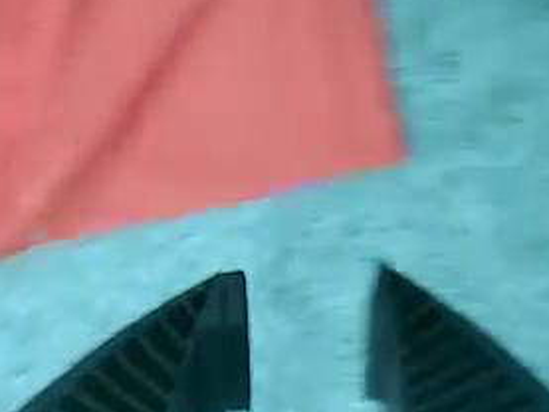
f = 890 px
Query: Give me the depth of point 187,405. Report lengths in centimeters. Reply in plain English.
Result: I'd say 11.2 cm.
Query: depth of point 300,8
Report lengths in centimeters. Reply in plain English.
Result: Looks like 22.0 cm.
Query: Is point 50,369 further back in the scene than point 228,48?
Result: yes
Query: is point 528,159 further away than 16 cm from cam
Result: yes
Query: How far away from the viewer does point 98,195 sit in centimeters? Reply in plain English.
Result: Looks like 23.7 cm.
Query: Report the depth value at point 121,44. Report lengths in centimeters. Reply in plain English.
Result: About 22.5 cm from the camera.
